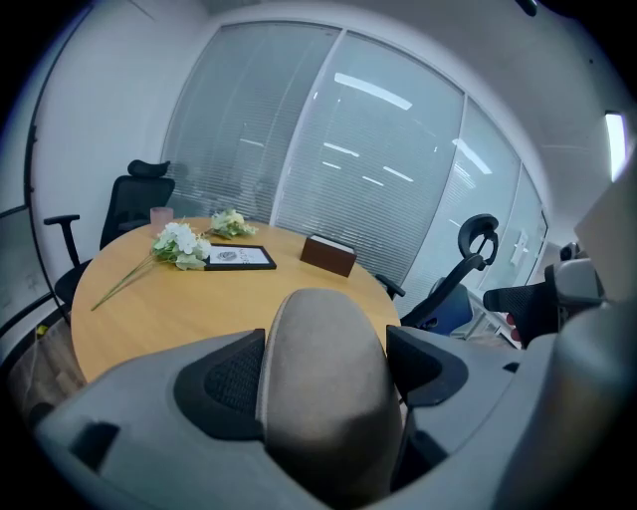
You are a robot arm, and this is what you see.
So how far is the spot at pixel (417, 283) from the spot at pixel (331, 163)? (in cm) 111.2 cm
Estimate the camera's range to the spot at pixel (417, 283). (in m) 1.122 m
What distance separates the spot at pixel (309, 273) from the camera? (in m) 0.497 m
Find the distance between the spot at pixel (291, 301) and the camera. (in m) 0.099 m
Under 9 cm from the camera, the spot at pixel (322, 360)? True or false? true
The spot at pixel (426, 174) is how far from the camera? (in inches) 33.3 in
